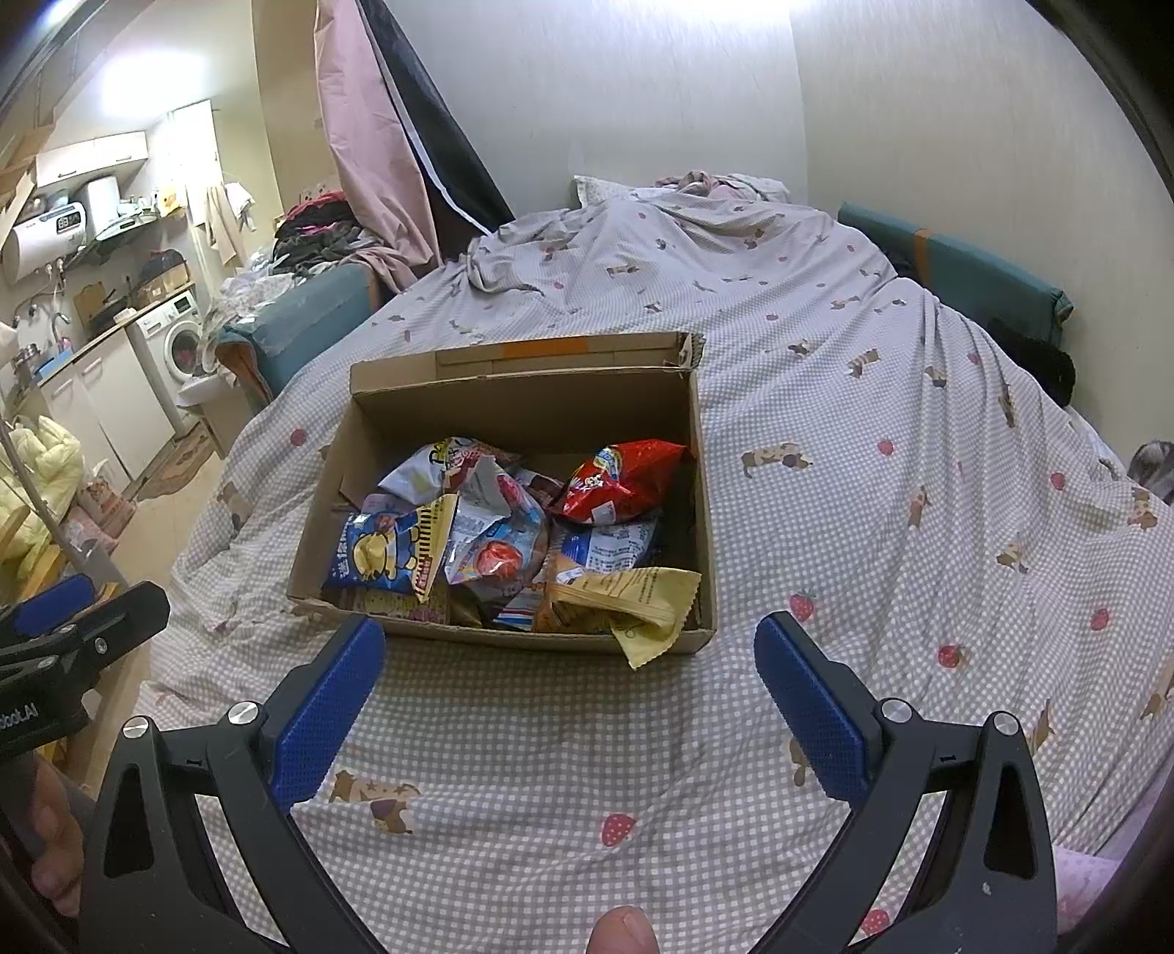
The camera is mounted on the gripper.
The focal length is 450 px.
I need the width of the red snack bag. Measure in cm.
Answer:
Approx. 5.5 centimeters
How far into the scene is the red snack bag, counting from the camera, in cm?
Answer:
Approx. 28.7 centimeters
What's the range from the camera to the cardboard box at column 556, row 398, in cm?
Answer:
Approx. 34.1 centimeters
